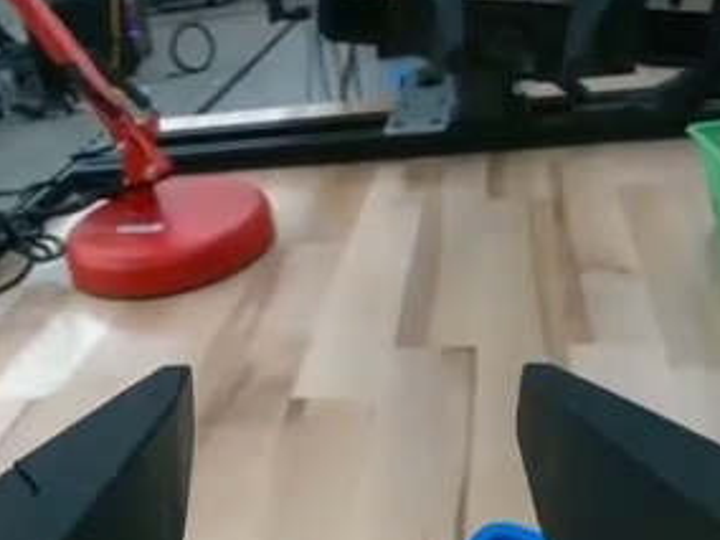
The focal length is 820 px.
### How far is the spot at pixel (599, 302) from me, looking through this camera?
0.447 m

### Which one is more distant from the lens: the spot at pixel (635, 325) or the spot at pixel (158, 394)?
the spot at pixel (635, 325)

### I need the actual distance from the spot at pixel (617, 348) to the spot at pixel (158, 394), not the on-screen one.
0.347 m

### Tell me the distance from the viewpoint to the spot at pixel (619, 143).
0.642 m

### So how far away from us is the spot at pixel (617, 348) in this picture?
0.407 m

